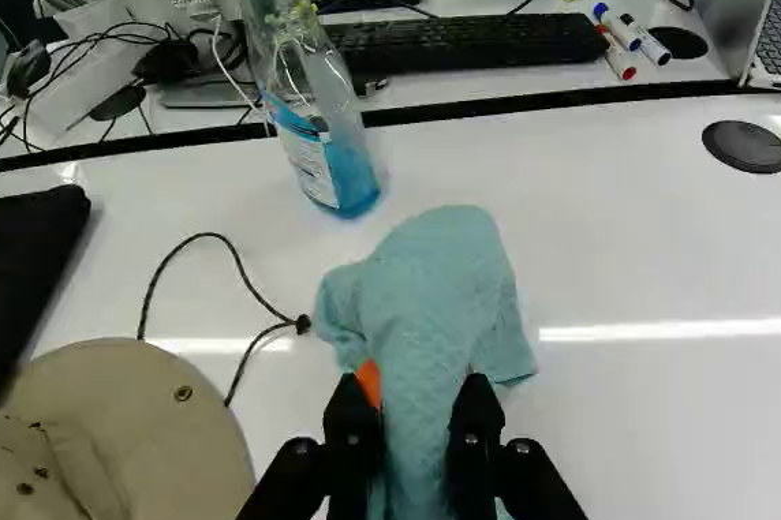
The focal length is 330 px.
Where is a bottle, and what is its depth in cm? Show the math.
Position in the image: (302, 75)
Endpoints: (266, 104), (348, 72)
Span in pixels = √((348 − 266)² + (104 − 72)²) = 88 px
Physical span ≈ 7.0 cm
Distance = focal length × physical span / span in pixels = 330 × 7.0 / 88 = 26.2 cm
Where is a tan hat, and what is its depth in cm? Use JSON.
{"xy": [107, 478], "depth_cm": 23.1}
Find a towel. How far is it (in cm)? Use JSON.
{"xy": [426, 307], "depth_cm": 12.3}
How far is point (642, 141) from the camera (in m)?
0.37
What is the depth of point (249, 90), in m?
0.45
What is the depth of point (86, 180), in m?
0.42
